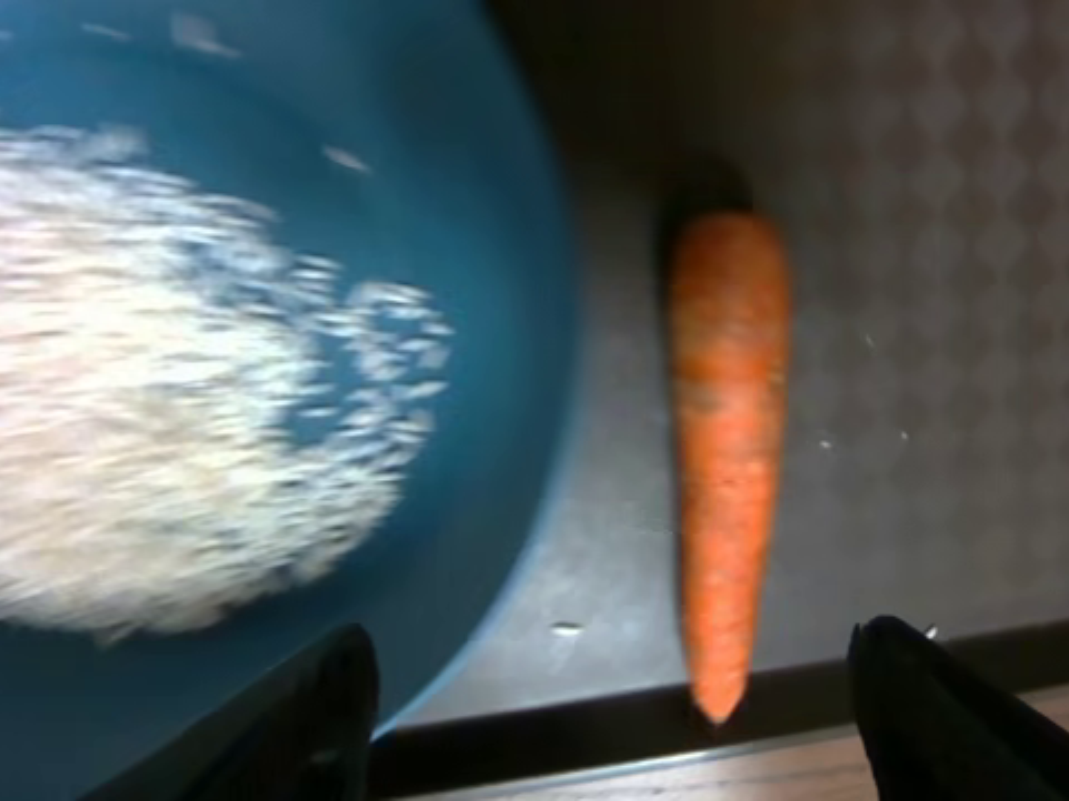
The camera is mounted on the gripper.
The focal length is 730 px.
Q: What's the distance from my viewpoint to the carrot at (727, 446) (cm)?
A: About 17.1 cm
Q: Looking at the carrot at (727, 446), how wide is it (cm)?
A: About 2.4 cm
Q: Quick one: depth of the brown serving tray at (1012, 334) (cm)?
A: About 19.9 cm
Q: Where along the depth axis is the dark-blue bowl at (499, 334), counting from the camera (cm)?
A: About 16.1 cm
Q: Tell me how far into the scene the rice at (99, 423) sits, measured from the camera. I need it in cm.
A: About 16.7 cm
